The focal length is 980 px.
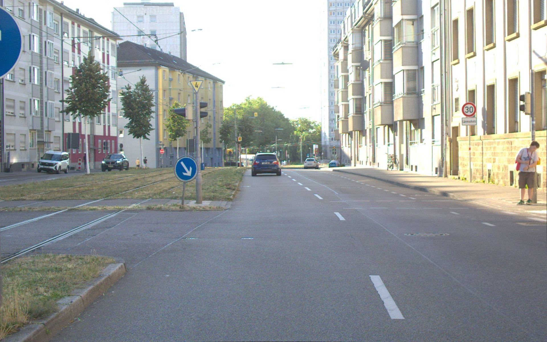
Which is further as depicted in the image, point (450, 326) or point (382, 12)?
point (382, 12)

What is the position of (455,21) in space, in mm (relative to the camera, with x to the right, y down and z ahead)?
(8506, -6733, 45277)

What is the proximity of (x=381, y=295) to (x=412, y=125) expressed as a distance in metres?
49.1

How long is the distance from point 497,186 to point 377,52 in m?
42.5

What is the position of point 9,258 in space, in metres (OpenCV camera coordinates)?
(-3.51, 1.21, 13.05)

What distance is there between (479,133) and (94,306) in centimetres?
3375

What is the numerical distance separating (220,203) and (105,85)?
116 ft

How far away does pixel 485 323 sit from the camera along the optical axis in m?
8.76

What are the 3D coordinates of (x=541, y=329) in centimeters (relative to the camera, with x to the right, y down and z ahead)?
(235, 140, 850)

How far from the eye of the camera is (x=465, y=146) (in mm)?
44807

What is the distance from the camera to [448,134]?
46816 mm

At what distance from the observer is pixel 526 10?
110ft

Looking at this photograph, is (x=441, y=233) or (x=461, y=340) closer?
(x=461, y=340)

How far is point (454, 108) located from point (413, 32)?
922cm

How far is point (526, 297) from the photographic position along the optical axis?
33.7 ft

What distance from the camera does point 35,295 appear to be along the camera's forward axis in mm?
8955

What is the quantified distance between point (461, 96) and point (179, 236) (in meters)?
30.2

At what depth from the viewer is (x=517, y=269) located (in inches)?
494

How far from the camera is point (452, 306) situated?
9637 mm

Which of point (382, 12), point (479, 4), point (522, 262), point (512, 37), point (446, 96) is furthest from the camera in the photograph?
point (382, 12)

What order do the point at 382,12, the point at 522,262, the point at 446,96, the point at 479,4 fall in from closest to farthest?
the point at 522,262
the point at 479,4
the point at 446,96
the point at 382,12

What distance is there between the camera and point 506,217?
2253 centimetres

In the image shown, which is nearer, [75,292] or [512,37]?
[75,292]
